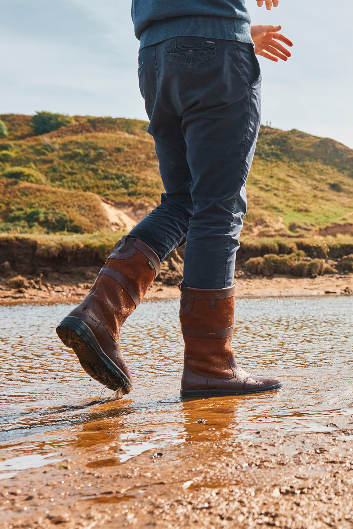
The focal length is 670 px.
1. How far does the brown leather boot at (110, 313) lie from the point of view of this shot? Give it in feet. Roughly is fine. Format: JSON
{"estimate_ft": 6}
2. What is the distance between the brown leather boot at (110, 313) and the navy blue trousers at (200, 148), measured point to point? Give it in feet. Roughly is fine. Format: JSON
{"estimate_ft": 2}
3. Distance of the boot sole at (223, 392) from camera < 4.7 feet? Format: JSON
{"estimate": false}
